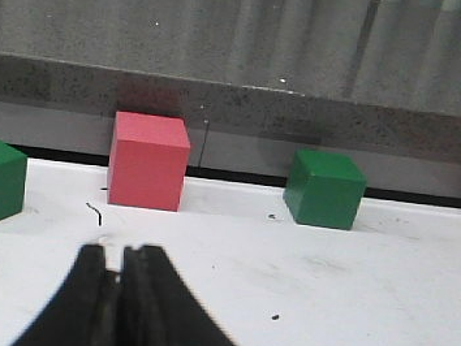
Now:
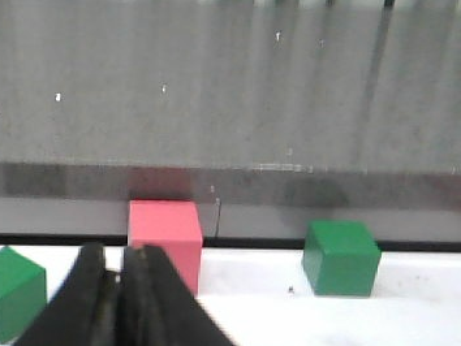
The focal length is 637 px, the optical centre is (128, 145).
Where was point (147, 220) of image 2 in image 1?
[134, 127]
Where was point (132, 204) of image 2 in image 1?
[118, 114]
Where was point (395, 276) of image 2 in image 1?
[375, 216]
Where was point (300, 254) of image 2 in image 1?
[281, 190]
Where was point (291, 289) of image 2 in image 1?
[271, 216]
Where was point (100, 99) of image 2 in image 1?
[92, 23]
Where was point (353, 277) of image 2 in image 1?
[335, 209]
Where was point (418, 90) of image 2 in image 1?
[407, 56]
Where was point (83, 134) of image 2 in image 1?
[74, 45]
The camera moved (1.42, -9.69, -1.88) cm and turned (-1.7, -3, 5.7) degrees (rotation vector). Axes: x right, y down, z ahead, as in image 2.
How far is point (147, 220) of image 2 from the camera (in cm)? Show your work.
In image 1: (134, 127)
Lens distortion: small
Corrected for the turn = (134, 127) rotated by (1.7, 3, -5.7) degrees = (165, 106)
Disparity in y = 106 - 220 = -114 px
Pixels from centre = 106 - 145 = -39 px
Depth = (focal length * move down - pixels from centre * move ahead) / disparity = (637 * (-9.69) - (-39) * (-1.88)) / (-114) = (-6172.53 - 73.32) / (-114) = -6245.85 / (-114) = 54.8 cm
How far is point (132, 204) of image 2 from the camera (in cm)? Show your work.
In image 1: (118, 114)
Lens distortion: small
Corrected for the turn = (118, 114) rotated by (1.7, 3, -5.7) degrees = (147, 95)
Disparity in y = 95 - 204 = -109 px
Pixels from centre = 95 - 145 = -50 px
Depth = (focal length * move down - pixels from centre * move ahead) / disparity = (637 * (-9.69) - (-50) * (-1.88)) / (-109) = (-6172.53 - 94) / (-109) = -6266.53 / (-109) = 57.5 cm
